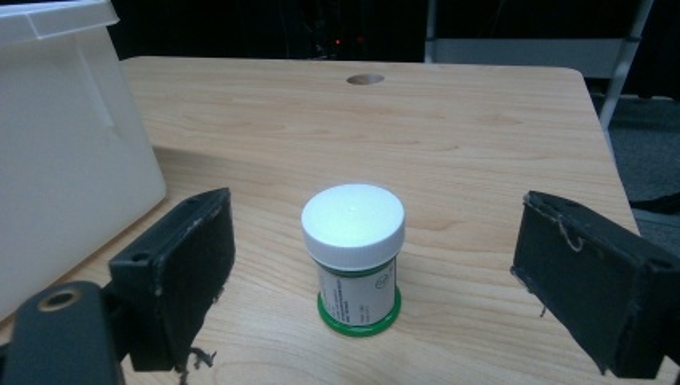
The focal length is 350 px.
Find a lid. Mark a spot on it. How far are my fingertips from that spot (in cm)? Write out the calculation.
Where the fingertips would meet: pixel (366, 219), depth ≈ 11.2 cm
Lid: pixel (353, 214), depth ≈ 13.5 cm
Forward = object depth - fingertip depth = 13.5 - 11.2 = 2.3 cm
Right of the fingertips ≈ -0.3 cm
Down from the fingertips ≈ 0.0 cm
Distance = sqrt(forward^2 + right^2 + down^2) = sqrt(2.3^2 + (-0.3)^2 + 0.0^2) = 2.3 cm
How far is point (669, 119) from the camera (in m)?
1.52
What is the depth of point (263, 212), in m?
0.23
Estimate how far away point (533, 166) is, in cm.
24.8
